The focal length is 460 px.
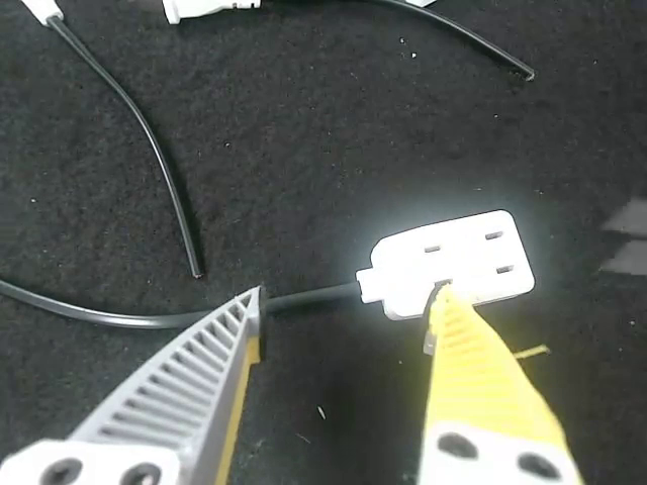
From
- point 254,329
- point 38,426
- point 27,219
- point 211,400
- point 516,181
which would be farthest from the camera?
point 516,181

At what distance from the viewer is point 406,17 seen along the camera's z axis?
8.12 inches

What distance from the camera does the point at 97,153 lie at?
0.571 ft

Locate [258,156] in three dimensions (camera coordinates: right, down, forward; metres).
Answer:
(-0.021, -0.031, 0.179)

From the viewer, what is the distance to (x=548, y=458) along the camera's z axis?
0.071 metres

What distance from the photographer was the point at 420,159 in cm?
18.4

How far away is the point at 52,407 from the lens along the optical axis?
14.6cm

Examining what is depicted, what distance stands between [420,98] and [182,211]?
108mm

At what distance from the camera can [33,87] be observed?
18.1cm

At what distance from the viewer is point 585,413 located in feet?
0.516

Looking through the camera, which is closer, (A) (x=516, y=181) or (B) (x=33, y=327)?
(B) (x=33, y=327)

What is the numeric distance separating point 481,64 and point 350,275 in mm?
113

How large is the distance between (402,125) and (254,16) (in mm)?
81

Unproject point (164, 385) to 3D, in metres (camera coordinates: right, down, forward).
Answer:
(-0.027, 0.027, 0.084)

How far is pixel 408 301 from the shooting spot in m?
0.149

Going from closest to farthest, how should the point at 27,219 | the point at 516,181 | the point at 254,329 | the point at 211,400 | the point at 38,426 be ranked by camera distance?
the point at 211,400
the point at 254,329
the point at 38,426
the point at 27,219
the point at 516,181

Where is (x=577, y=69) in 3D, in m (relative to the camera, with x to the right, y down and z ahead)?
(0.118, -0.074, 0.205)

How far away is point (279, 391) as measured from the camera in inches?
5.98

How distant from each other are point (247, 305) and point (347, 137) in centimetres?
9.7

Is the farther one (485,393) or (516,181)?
(516,181)

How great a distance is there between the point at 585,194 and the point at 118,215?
0.180 m

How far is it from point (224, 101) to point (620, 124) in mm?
167

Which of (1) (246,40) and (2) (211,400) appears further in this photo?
(1) (246,40)
